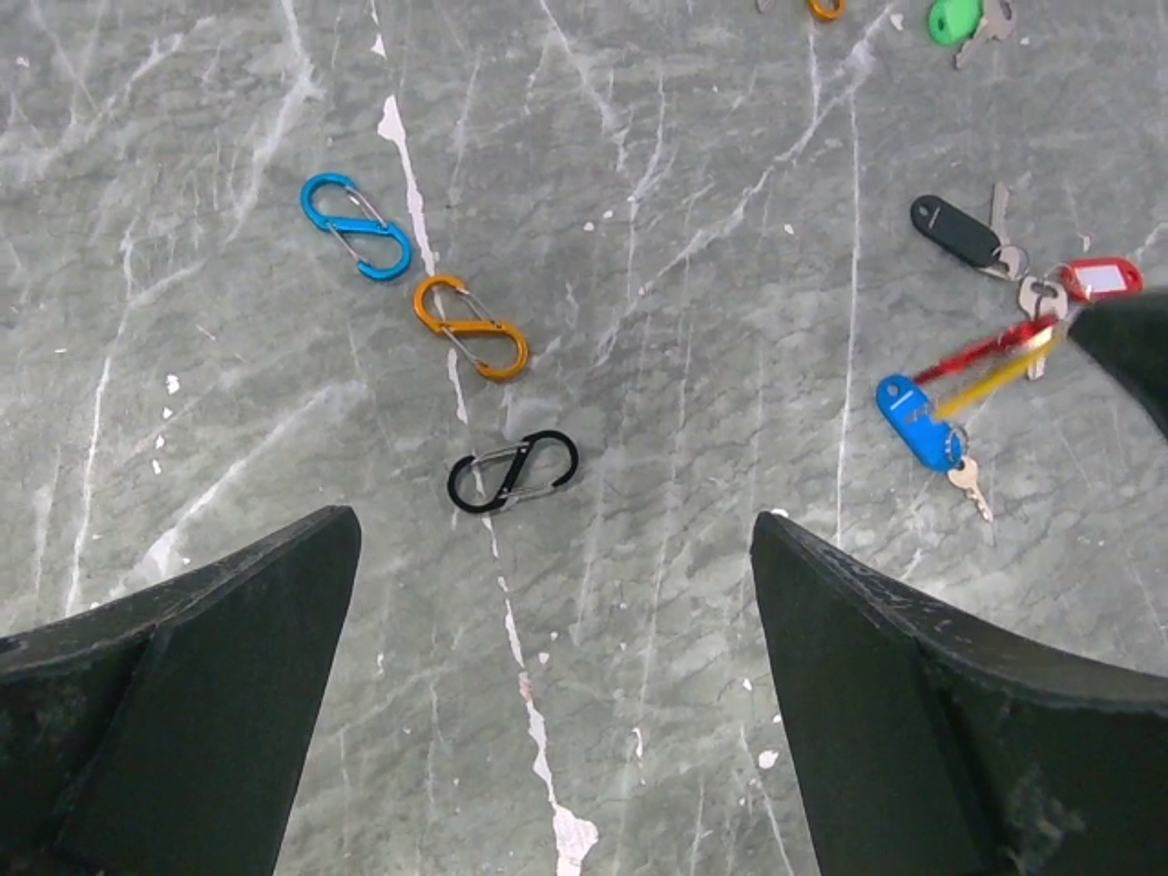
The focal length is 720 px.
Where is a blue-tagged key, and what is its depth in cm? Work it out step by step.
Position in the image: (935, 442)
Edges: (882, 380), (955, 466)
Span in pixels = √((955 − 882)² + (466 − 380)²) = 113 px
Actual span ≈ 4.9 cm
Distance = focal length × actual span / span in pixels = 720 × 4.9 / 113 = 31.2 cm
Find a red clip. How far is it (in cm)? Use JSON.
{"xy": [1019, 333], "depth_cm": 33.8}
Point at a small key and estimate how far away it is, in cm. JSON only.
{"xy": [962, 475], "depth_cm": 31.6}
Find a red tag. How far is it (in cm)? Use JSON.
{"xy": [1088, 278], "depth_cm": 34.8}
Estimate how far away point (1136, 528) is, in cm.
33.0
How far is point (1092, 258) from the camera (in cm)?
35.7
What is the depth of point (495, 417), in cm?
28.0
